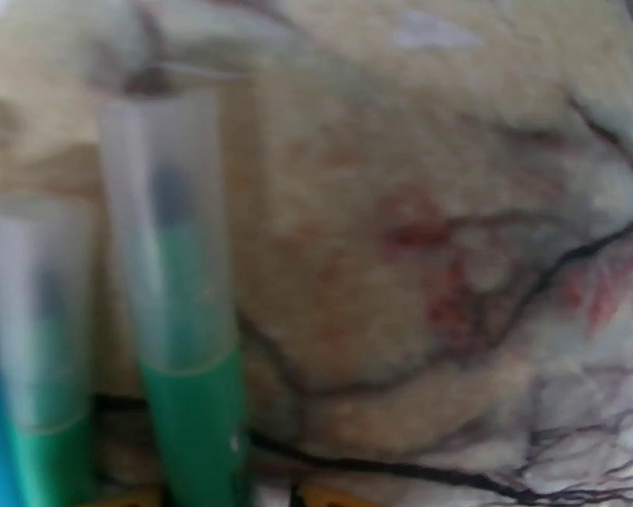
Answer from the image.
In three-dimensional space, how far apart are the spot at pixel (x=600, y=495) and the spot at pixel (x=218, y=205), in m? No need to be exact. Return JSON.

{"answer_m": 0.13}

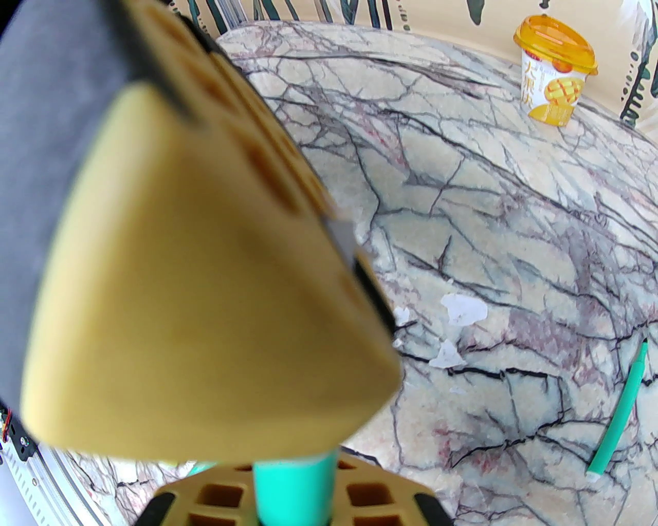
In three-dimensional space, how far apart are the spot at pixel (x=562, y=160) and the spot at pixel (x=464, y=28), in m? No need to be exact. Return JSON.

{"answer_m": 0.27}

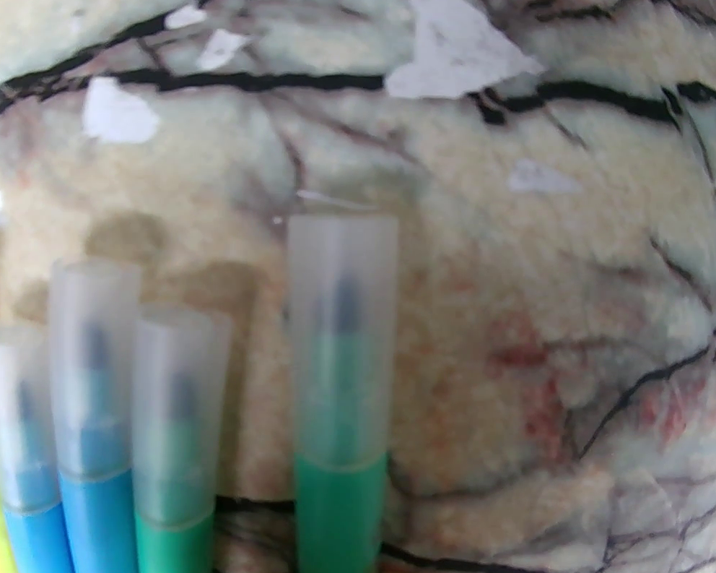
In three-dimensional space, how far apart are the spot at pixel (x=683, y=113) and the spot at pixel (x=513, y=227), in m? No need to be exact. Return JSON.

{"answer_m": 0.04}

